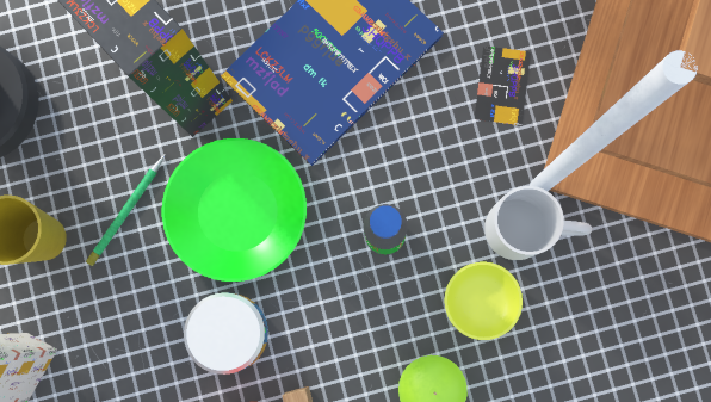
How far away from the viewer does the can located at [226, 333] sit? 833 millimetres
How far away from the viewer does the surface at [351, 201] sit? 884 millimetres
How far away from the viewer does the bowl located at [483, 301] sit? 859 millimetres
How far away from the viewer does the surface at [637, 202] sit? 860 millimetres
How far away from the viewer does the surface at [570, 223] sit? 802 millimetres
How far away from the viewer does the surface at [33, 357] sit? 819 millimetres
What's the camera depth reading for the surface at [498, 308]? 857 millimetres
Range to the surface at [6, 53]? 888 millimetres
